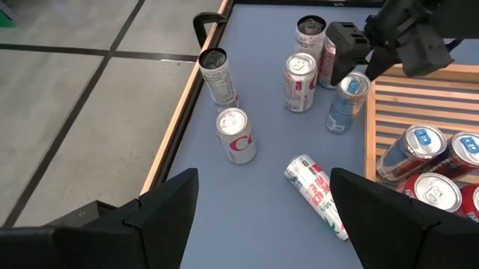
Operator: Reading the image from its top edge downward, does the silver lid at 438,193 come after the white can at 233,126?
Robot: Yes.
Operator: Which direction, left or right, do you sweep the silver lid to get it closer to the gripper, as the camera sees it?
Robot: Left.
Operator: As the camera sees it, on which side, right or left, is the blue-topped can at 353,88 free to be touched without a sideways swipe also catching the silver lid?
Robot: Left.
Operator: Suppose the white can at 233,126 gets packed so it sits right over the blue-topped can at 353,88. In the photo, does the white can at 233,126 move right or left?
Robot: Right.
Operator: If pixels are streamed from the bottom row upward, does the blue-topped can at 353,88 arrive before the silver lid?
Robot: No.
